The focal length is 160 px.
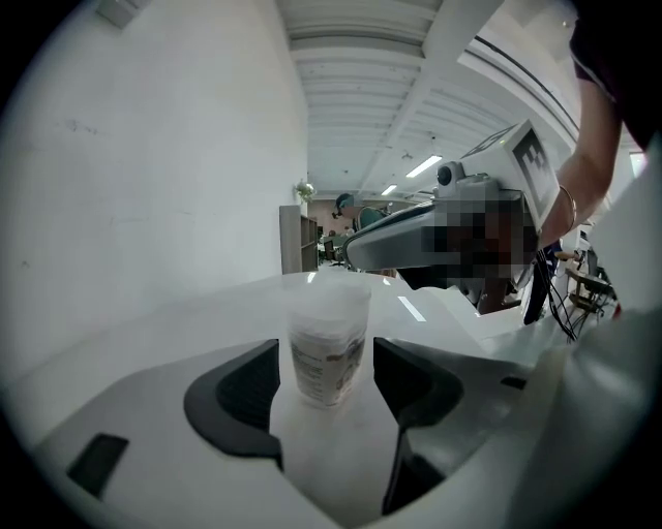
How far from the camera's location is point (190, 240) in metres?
0.314

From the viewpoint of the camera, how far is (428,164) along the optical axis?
2.446 m

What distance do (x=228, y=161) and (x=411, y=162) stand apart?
412.3 centimetres

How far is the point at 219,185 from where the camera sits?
40.1 cm

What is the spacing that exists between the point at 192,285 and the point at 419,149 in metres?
3.854

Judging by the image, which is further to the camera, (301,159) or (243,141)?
(301,159)

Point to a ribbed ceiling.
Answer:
(352, 93)

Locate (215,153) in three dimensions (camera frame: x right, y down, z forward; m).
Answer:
(-0.348, -0.341, 0.351)

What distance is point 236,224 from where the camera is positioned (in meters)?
0.512

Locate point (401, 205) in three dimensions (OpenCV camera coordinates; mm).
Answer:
(2537, -2127, 5054)

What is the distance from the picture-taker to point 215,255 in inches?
16.24

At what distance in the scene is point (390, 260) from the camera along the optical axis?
106 mm

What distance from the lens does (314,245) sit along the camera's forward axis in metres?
1.672

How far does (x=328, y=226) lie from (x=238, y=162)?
457.8cm

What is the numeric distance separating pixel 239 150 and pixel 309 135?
267.6 cm

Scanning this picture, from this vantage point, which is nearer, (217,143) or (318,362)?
(318,362)

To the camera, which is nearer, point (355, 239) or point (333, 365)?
point (333, 365)

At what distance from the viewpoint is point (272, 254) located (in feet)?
2.835
